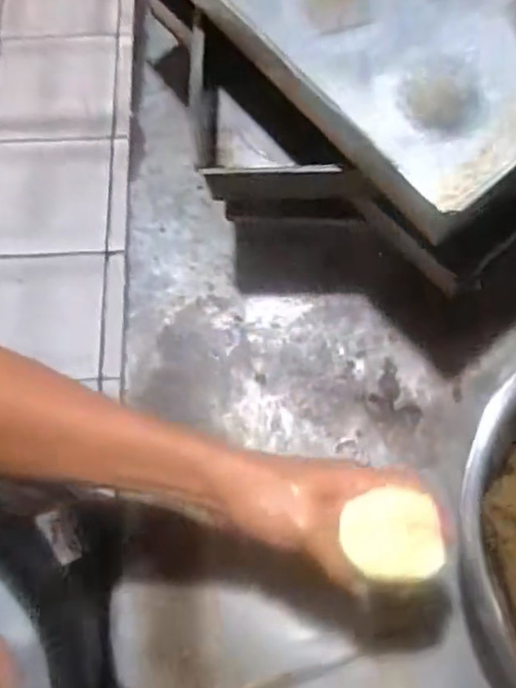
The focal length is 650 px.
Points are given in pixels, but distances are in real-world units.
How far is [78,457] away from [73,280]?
4.024 feet

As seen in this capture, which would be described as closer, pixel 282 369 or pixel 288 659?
pixel 288 659

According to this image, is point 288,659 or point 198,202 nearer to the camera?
point 288,659

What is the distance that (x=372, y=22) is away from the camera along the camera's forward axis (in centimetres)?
56.0

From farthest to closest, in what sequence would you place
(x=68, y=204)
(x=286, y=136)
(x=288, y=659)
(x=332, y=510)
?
1. (x=68, y=204)
2. (x=286, y=136)
3. (x=288, y=659)
4. (x=332, y=510)

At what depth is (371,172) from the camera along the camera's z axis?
49.3 cm

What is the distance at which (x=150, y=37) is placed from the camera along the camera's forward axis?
784mm

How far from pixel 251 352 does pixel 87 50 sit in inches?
61.43

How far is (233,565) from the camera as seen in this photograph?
26.29 inches

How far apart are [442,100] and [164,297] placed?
341 millimetres

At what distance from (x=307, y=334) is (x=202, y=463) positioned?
27.7cm

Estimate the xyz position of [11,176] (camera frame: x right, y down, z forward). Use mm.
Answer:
(-592, -408, 1714)

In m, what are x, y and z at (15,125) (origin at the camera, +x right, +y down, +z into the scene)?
(-0.592, -0.543, 1.743)

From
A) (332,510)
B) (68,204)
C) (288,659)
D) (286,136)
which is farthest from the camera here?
(68,204)

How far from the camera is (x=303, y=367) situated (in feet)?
2.19

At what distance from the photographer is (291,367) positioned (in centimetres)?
66.7

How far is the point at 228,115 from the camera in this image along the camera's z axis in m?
0.61

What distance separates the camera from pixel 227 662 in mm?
603

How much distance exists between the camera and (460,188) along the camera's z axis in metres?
0.50

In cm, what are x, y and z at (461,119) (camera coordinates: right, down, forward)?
(17.0, -18.5, 52.2)

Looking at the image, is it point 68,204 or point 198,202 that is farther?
point 68,204

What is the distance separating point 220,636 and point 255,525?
0.24 m

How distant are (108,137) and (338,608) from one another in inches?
54.36
